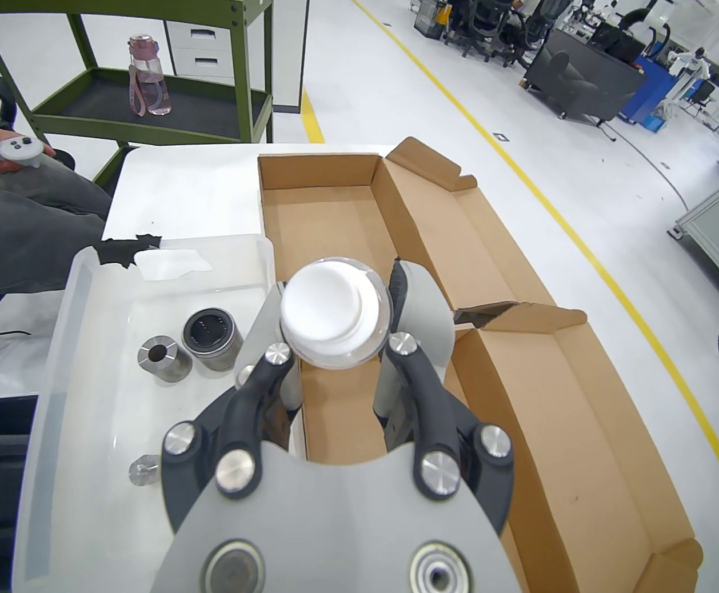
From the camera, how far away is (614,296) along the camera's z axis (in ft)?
4.805

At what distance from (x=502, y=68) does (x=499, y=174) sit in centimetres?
280.5

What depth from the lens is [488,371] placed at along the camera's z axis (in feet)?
1.046

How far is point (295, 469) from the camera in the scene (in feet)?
0.196

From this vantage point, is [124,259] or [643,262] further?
[643,262]

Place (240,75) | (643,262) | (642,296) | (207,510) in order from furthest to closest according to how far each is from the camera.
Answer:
(643,262), (642,296), (240,75), (207,510)

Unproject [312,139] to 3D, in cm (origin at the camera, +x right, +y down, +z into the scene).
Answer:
(-29.5, -96.3, 161.1)

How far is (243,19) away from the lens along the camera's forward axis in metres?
0.512

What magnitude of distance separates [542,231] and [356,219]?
159.7 centimetres

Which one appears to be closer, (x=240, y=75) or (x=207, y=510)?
(x=207, y=510)

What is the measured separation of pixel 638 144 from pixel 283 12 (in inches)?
164.20

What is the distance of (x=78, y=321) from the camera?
24.5 centimetres

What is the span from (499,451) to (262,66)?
2.084 meters

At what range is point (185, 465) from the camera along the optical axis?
6.4 centimetres

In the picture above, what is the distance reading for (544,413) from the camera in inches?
12.55

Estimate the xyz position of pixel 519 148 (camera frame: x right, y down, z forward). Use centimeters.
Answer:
(129.9, -119.7, 212.7)

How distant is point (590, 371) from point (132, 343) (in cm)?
63.7

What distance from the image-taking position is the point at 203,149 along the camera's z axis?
1.637 feet

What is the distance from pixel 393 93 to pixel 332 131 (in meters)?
0.923

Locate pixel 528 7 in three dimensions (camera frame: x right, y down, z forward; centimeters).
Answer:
(209.8, -355.3, 292.2)

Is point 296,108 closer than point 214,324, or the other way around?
point 214,324

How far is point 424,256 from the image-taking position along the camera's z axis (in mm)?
389

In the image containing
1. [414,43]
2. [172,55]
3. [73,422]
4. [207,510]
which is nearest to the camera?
[207,510]
